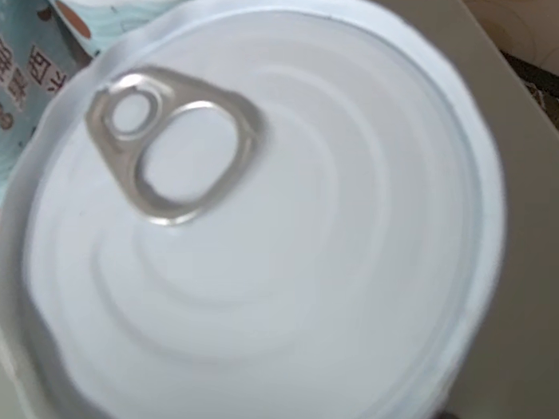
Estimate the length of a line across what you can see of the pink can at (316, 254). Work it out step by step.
Actual size ≈ 7.2 cm
Edge pixels: (2, 225), (499, 271)
Size in the image = sqrt((499 - 2)^2 + (271 - 225)^2) = 499 px
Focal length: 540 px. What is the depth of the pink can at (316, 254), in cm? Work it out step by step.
Depth = focal length * actual size / size in the image = 540 * 7.2 / 499 = 7.8 cm
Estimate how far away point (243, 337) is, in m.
0.070
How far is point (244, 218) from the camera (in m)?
0.078
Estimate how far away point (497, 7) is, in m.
0.552
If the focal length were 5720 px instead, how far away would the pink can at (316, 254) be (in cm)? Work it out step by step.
Depth = focal length * actual size / size in the image = 5720 * 7.2 / 499 = 82.5 cm
